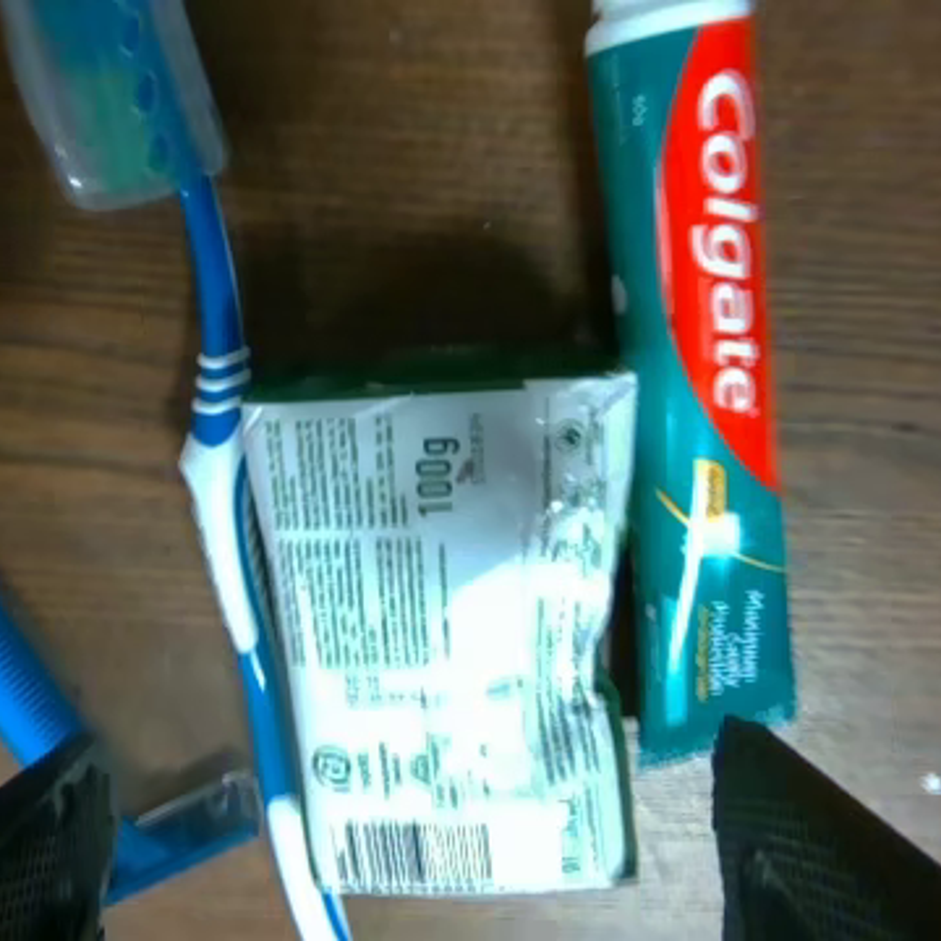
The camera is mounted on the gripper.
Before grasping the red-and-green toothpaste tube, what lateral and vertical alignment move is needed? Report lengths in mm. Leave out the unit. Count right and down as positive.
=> (38, -73)
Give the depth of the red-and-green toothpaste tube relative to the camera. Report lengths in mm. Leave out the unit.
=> 111
